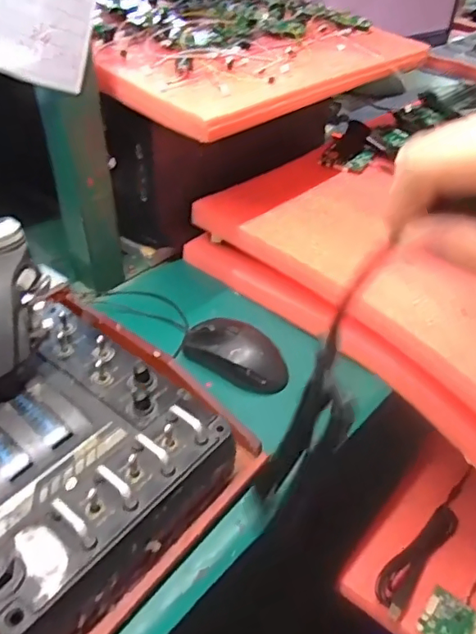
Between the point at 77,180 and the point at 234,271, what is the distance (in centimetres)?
19.2

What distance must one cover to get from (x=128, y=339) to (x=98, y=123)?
208 millimetres

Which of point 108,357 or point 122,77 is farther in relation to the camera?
point 122,77

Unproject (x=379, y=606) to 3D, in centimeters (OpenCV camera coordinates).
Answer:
(15.3, 31.2, 58.5)

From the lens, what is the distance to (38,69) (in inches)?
18.03

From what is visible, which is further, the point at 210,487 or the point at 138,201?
the point at 138,201

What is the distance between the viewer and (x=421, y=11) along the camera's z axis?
1117mm

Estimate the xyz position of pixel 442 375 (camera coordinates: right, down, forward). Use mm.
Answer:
(181, 52, 471)

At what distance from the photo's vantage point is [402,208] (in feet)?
0.650

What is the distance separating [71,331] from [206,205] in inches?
8.63

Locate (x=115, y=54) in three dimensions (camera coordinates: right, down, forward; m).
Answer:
(-0.123, -0.264, 0.545)

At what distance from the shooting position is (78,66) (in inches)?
18.58

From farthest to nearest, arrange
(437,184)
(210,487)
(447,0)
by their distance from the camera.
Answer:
(447,0) → (210,487) → (437,184)

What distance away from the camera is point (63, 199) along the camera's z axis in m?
0.558

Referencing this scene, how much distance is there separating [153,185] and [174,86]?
12.7cm

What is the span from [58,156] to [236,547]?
15.20 inches

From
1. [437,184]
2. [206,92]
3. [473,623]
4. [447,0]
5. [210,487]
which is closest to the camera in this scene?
[437,184]

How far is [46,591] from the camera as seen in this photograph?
0.315m

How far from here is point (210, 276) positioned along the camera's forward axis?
0.644 m

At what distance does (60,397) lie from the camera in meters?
0.414

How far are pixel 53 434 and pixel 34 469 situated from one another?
1.07 inches

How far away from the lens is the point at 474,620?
573 mm
